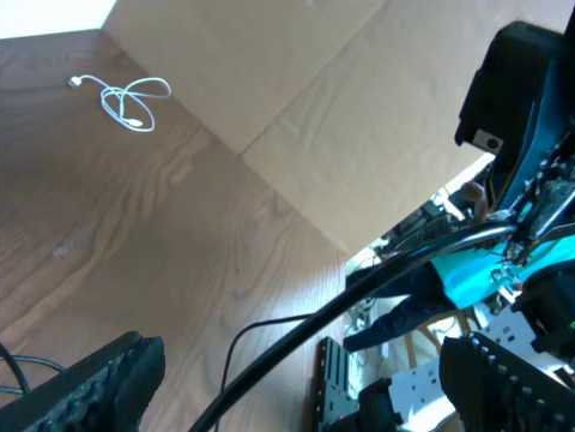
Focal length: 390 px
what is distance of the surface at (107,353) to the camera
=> 7.9 cm or so.
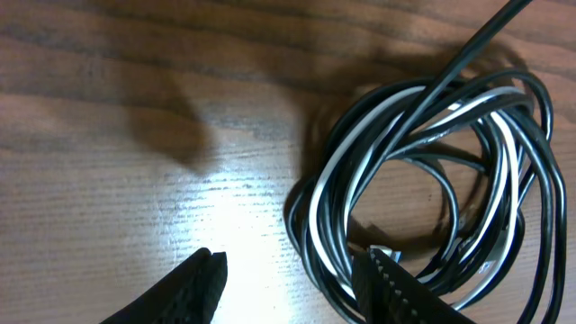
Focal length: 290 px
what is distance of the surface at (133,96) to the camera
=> 10.2 cm or so.
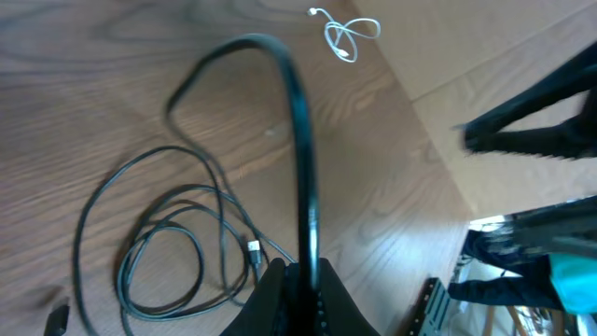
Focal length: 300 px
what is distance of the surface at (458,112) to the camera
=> 81.5 cm or so.
